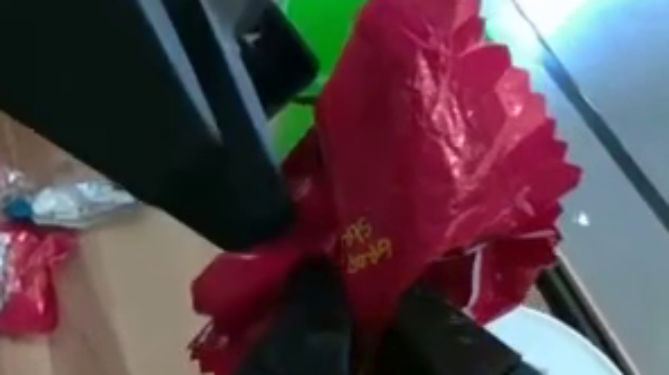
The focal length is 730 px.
- How much more remote from the camera is the spot at pixel (x=57, y=265) than the spot at pixel (x=288, y=73)?
- 10.5 in
- Tell me how much more distant the spot at pixel (x=50, y=301) is than the spot at pixel (x=175, y=44).
- 13.9 in
- How far is the spot at pixel (x=629, y=315) from me, looking through this camera?
- 70.5 in
- What distance is the spot at pixel (x=385, y=215) from the camera at?
- 3.8 in
- What's the camera's distance to the spot at pixel (x=324, y=199)?
- 4.2 in
- Please determine how far apart the spot at pixel (x=175, y=44) and the spot at pixel (x=50, y=301) are.
- 15.6 in
